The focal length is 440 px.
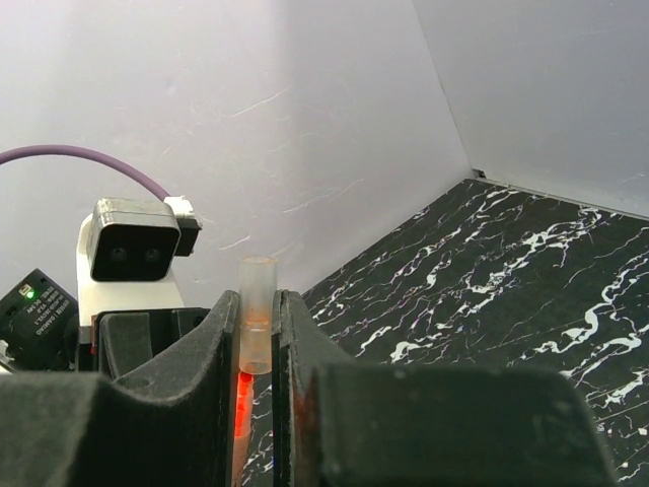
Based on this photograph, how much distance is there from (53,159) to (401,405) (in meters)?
0.721

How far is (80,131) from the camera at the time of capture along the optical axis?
0.617 meters

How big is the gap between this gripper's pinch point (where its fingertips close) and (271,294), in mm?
6

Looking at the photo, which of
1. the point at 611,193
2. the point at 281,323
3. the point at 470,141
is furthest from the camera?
the point at 470,141

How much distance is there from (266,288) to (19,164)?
633 mm

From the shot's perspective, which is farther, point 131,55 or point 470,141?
point 470,141

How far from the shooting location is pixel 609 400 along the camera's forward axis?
1.422ft

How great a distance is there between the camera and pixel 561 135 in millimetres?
675

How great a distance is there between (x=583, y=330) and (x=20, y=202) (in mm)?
757

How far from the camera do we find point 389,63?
30.79 inches

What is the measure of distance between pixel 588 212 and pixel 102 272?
2.164ft

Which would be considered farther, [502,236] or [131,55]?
[502,236]

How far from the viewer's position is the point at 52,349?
252 millimetres

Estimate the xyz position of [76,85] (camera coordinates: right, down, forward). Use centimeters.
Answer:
(-35.6, -22.6, 59.9)

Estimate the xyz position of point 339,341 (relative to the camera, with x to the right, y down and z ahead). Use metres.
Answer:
(0.020, 0.146, 0.660)

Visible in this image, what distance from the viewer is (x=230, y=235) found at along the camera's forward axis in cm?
75.7

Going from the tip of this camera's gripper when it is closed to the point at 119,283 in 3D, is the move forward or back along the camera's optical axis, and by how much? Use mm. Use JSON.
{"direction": "forward", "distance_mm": 83}

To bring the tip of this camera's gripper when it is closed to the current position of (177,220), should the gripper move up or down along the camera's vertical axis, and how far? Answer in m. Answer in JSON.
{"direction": "up", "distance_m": 0.031}

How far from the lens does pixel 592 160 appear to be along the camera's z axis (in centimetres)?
65.6

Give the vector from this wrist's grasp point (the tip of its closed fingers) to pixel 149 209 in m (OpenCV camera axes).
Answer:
(-0.072, -0.037, 0.080)

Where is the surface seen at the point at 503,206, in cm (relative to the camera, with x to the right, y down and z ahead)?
(29.3, -6.1, 75.6)

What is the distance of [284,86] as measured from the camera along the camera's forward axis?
2.358ft

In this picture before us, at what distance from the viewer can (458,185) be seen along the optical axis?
87.6cm

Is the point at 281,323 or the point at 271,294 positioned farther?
the point at 271,294

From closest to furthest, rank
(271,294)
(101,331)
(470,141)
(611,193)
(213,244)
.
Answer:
(271,294)
(101,331)
(611,193)
(213,244)
(470,141)

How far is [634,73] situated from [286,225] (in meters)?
0.522

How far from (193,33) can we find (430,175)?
50.1cm
